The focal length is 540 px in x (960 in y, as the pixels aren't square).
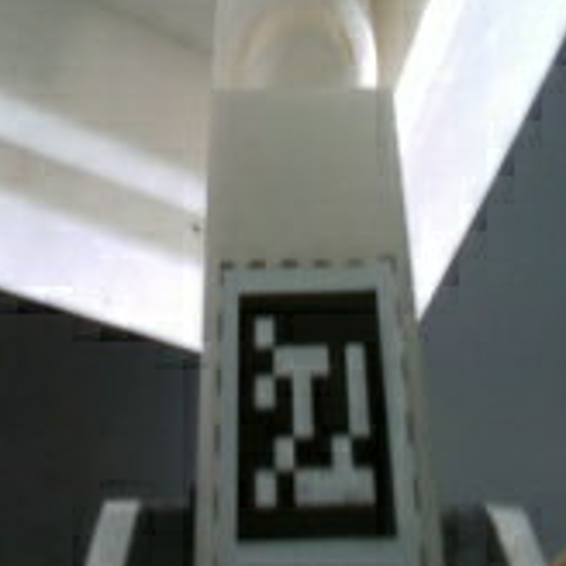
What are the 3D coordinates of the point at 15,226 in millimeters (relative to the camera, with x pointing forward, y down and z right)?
(124, -7, -61)

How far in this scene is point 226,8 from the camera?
0.111 metres

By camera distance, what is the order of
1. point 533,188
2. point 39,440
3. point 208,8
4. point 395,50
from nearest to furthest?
point 395,50 → point 208,8 → point 533,188 → point 39,440

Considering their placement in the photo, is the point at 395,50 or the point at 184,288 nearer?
the point at 395,50

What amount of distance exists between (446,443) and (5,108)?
17.8 cm

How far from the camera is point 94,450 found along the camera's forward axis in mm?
223

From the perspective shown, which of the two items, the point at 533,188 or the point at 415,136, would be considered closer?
the point at 415,136

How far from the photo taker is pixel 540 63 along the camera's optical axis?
10.7 centimetres

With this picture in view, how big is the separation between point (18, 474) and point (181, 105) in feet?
0.498

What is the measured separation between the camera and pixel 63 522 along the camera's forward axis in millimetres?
251

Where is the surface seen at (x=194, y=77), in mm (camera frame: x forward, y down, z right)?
(134, -29, -22)

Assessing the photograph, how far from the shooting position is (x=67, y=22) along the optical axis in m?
0.125

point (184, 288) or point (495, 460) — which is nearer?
point (184, 288)

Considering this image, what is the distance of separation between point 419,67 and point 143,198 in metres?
0.062

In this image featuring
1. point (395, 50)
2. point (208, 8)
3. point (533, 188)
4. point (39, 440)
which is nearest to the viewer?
point (395, 50)

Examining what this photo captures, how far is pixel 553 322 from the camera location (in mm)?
192

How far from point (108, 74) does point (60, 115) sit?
14mm

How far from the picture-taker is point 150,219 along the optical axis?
0.125m

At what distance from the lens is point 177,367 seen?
199 millimetres

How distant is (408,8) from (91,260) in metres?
0.078

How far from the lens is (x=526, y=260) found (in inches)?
6.99

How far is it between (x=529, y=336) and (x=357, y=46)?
0.127m

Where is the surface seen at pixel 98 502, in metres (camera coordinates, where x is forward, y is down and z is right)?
(0.243, 0.055, -0.082)
